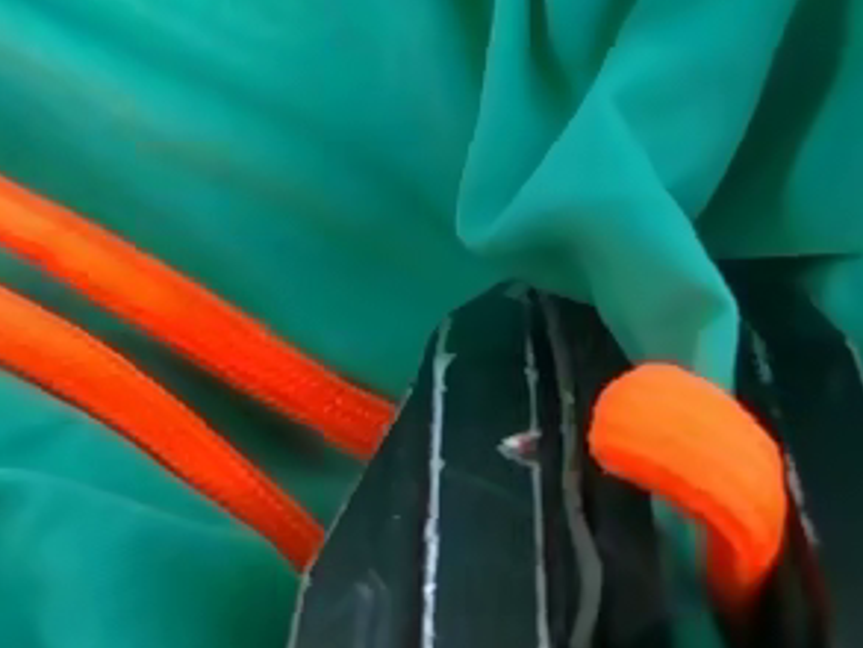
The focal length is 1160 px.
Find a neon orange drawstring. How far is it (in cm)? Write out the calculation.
Location: (673, 431)
Edges: (621, 378), (777, 555)
Size in pixels = √((777 - 621)² + (555 - 378)²) = 236 px
True size ≈ 1.3 cm
Distance = focal length · true size / size in pixels = 1160 · 1.3 / 236 = 6.4 cm
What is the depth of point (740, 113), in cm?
7.6
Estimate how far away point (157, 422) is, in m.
0.087
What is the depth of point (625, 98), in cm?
7.3
